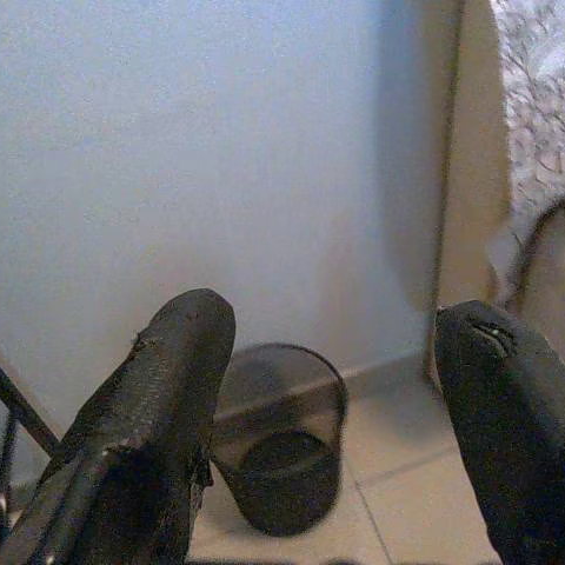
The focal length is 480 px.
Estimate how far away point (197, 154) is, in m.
0.641
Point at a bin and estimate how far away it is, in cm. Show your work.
Location: (281, 436)
Edges: (270, 535), (286, 344)
Apparent span = √((286 - 270)² + (535 - 344)²) = 192 px
Real span ≈ 33.0 cm
Distance from the camera = focal length × real span / apparent span = 480 × 33.0 / 192 = 82.5 cm
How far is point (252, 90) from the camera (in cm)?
60.7
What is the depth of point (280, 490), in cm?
76.5
